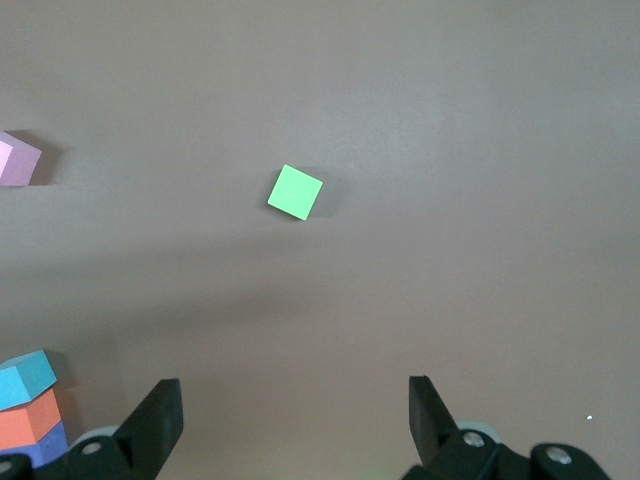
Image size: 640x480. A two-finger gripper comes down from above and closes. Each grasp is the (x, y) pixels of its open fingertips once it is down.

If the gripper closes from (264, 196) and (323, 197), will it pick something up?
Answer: Yes

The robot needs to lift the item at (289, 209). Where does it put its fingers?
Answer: [[271, 180], [319, 203]]

